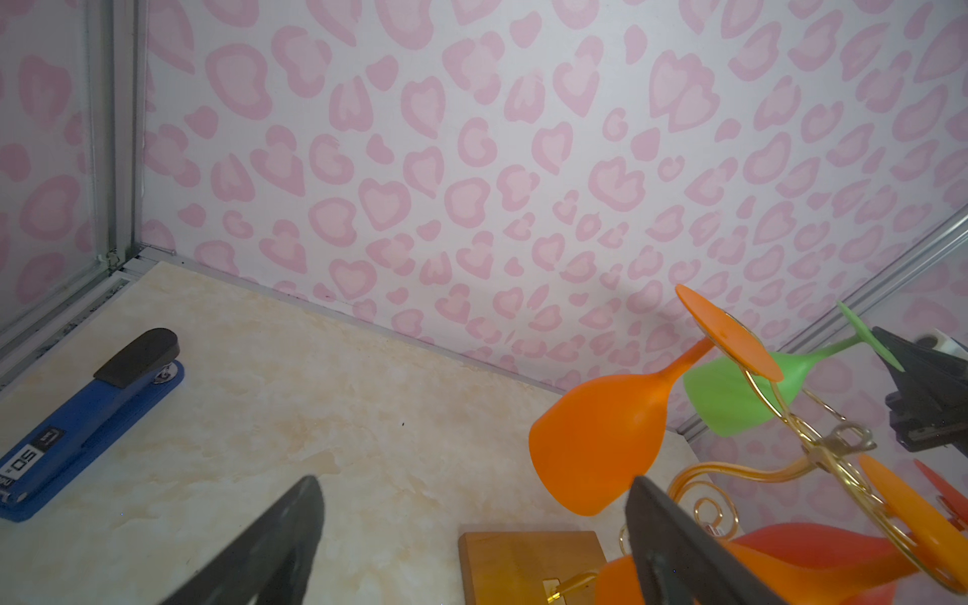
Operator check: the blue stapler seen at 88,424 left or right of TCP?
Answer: left
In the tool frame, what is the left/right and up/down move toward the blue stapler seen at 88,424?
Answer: 12.1 in to the left, 4.5 in down
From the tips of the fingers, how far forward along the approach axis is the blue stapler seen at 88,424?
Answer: 5.4 in
